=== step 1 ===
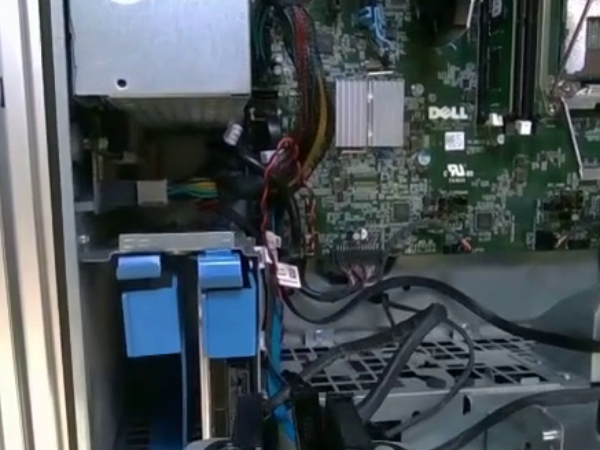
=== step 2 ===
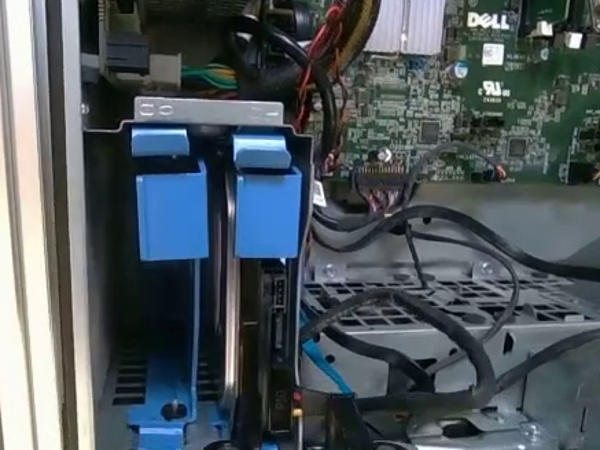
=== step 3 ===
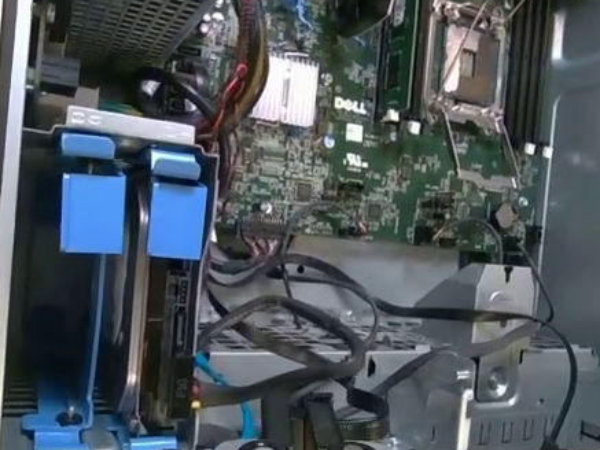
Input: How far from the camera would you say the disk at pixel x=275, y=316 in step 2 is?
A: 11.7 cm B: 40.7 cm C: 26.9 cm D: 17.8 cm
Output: D
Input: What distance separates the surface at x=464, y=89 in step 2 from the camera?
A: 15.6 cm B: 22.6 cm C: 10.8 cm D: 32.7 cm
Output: D
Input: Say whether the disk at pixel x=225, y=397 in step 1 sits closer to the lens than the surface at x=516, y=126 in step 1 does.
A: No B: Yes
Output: B
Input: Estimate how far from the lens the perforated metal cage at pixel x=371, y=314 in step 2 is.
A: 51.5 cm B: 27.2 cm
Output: B
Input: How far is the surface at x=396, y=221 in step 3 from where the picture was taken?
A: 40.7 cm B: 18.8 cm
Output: A
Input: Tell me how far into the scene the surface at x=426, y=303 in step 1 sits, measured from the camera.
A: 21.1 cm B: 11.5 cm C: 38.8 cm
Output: C
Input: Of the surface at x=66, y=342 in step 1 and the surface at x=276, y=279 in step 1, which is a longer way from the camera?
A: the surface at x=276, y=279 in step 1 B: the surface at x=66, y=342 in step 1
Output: A
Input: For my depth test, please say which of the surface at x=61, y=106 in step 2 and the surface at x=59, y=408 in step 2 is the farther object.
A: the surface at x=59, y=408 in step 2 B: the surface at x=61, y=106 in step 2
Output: A
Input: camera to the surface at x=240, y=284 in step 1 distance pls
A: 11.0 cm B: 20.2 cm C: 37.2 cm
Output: B
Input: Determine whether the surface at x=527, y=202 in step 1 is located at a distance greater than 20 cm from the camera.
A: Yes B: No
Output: A
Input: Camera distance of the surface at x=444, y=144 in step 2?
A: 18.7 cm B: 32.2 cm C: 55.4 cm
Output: B
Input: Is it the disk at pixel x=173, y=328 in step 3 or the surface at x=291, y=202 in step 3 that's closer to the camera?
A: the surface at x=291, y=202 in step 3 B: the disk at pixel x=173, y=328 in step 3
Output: B
